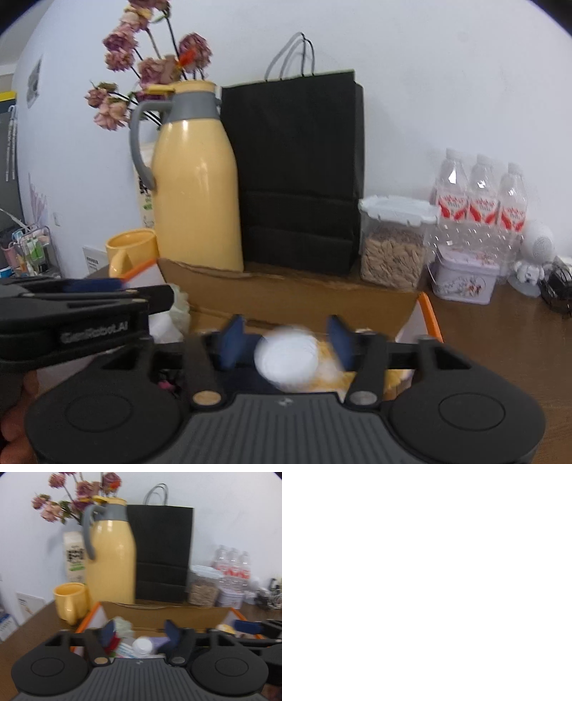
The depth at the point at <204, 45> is 31 cm.
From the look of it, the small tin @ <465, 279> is 33 cm from the camera.
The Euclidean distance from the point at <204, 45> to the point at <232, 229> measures 31 cm.
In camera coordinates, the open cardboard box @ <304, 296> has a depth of 28 cm.
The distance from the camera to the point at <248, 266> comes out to 48 cm.
